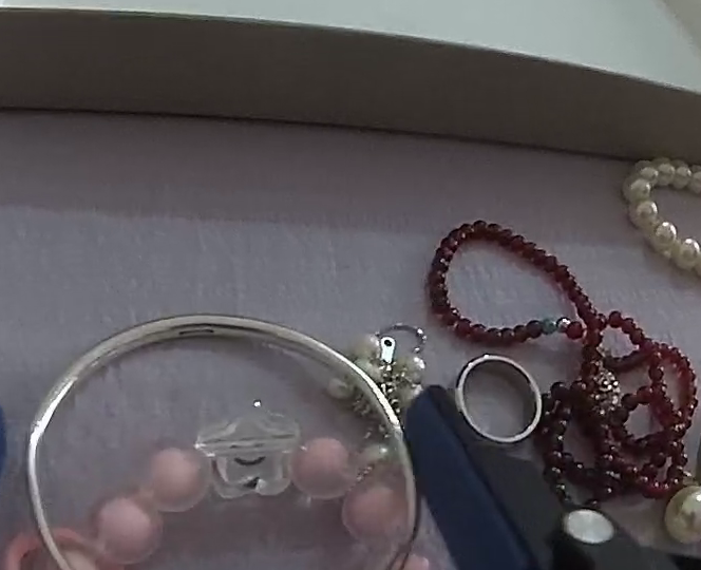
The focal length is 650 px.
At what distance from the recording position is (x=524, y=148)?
0.197 m

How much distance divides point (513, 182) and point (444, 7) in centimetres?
9.0

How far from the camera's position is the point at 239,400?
0.129m

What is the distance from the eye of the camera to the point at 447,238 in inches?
6.55

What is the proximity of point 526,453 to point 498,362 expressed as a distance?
0.022 m

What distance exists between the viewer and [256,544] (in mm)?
113

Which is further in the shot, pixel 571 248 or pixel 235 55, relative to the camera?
pixel 571 248

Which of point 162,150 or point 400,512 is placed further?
point 162,150

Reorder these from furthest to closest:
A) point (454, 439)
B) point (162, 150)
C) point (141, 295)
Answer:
point (162, 150), point (141, 295), point (454, 439)

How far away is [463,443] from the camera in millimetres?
99

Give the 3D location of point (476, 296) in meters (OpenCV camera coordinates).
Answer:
(0.031, 0.003, 0.159)

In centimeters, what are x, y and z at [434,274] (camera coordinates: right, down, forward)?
(2.1, -0.2, 15.7)

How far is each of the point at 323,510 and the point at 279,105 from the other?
10.4 centimetres

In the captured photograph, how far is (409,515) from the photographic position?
0.383 feet

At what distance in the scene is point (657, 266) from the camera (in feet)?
0.600

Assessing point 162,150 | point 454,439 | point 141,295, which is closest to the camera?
point 454,439

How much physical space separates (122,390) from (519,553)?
83 millimetres

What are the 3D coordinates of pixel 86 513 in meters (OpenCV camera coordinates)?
(-0.047, 0.043, 0.108)

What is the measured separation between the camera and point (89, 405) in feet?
0.392

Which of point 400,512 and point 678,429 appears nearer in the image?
point 400,512

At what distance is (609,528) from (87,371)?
10.0 centimetres

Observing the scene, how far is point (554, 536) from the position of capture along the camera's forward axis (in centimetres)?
8.0

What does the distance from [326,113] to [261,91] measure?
2.0 cm
